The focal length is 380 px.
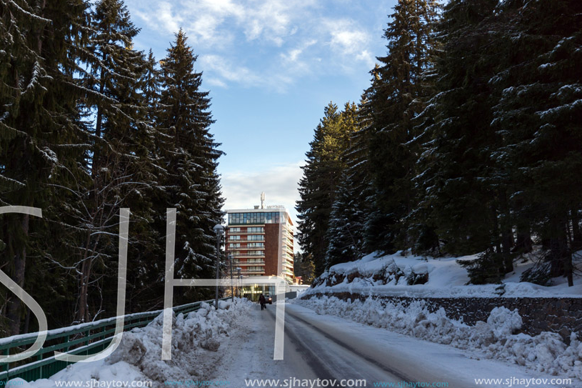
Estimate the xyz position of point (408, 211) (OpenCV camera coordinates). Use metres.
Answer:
(8.44, 1.24, 27.33)

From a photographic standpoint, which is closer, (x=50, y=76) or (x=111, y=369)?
(x=111, y=369)

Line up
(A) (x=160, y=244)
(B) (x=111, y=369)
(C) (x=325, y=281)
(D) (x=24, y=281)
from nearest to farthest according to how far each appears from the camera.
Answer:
(B) (x=111, y=369), (D) (x=24, y=281), (A) (x=160, y=244), (C) (x=325, y=281)

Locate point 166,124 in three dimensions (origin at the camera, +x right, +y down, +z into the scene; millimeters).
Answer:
(-9259, -5156, 28322)

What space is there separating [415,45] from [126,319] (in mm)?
26832

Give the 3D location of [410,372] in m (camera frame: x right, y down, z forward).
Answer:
(2.42, 3.62, 7.67)

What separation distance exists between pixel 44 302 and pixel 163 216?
8721 mm

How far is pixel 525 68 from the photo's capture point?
37.6 ft

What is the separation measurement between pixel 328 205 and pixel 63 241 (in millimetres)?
38316

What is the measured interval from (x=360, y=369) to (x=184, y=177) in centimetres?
1986

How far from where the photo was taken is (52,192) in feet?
39.3

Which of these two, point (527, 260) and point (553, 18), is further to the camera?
point (527, 260)

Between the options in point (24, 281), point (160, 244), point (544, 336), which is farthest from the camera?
point (160, 244)

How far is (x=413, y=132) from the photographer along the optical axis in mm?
23123

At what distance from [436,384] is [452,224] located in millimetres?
9233

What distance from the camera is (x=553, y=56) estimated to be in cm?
1007

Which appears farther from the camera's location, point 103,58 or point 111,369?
point 103,58

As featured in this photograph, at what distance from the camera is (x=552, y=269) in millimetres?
11717

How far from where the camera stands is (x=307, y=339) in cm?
1318

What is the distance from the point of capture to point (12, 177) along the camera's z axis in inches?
447

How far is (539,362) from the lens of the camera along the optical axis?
7782 millimetres

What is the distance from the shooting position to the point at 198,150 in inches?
1121

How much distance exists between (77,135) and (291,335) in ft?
36.3
